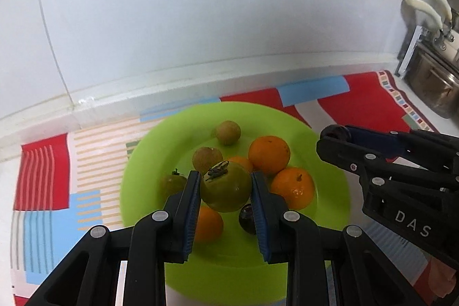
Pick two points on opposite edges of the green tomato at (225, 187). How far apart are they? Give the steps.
True size ≈ 2.8 cm
Edge pixels: (208, 205), (245, 168)
Size in the image = √((245 − 208)² + (205 − 168)²) = 52 px
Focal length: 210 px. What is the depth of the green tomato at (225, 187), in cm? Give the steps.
Depth = focal length × true size / size in the image = 210 × 2.8 / 52 = 11.3 cm
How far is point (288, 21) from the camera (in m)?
0.251
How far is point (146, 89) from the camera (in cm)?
23.6
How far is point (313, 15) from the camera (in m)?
0.255
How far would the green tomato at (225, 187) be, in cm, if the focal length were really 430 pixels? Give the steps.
Depth = focal length × true size / size in the image = 430 × 2.8 / 52 = 23.2 cm
